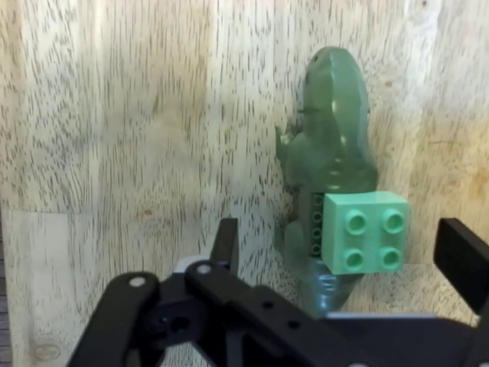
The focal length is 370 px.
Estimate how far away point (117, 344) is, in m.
0.084
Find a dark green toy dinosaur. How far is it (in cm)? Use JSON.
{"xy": [337, 132], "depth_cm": 16.6}
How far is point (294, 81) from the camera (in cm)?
20.7
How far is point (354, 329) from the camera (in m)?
0.091
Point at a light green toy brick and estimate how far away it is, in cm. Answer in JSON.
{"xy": [369, 234], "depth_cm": 15.5}
